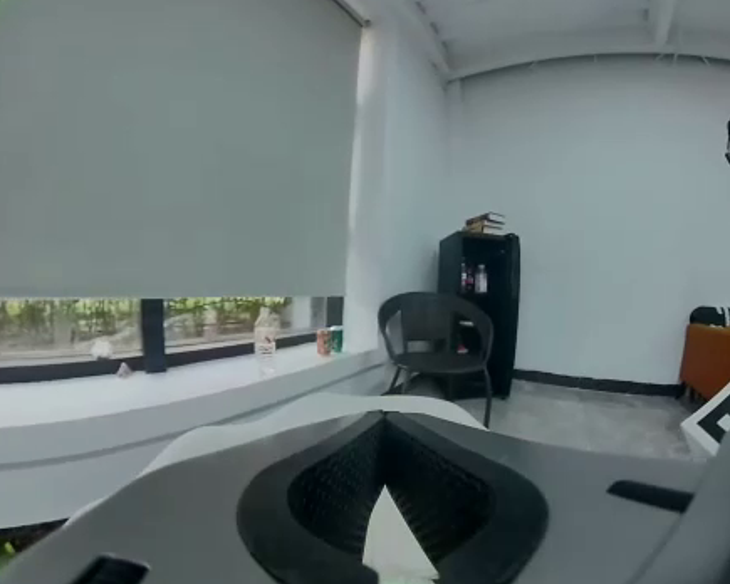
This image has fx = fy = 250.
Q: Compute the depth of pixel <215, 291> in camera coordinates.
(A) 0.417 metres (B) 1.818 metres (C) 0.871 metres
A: (C)
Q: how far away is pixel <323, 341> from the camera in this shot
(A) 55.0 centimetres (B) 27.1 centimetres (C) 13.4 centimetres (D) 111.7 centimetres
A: (D)
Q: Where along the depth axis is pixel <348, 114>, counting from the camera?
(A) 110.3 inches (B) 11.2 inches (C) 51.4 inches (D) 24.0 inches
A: (C)
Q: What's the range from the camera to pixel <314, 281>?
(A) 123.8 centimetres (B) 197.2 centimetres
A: (A)
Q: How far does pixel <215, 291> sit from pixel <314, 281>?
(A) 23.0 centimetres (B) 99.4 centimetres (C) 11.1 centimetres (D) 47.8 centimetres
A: (D)
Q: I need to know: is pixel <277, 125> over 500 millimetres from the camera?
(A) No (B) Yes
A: (B)
